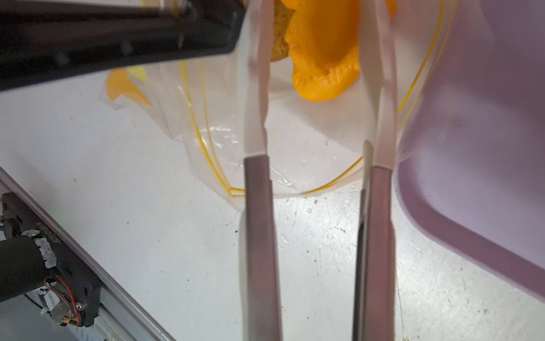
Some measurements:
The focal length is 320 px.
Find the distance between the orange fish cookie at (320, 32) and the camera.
about 0.158 metres
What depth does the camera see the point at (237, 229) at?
about 0.251 metres
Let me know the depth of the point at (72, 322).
about 0.416 metres
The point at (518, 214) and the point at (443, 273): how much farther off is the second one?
about 0.025 metres
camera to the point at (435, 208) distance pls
about 0.161 metres
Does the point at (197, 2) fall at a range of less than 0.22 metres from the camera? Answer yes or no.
yes
